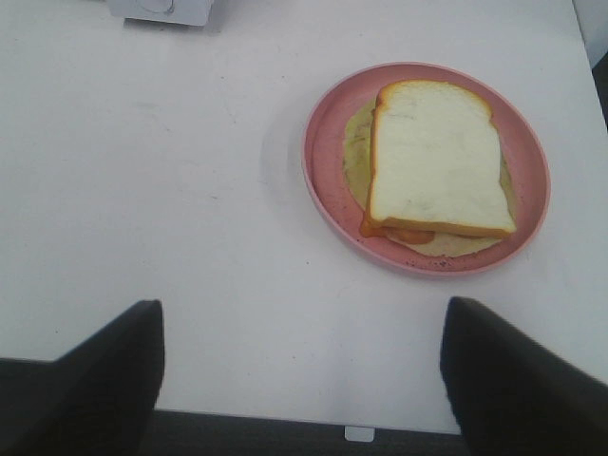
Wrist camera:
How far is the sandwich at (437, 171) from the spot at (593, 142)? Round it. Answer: 20 cm
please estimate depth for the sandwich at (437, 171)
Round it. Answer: 37 cm
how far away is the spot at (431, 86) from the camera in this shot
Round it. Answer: 41 cm
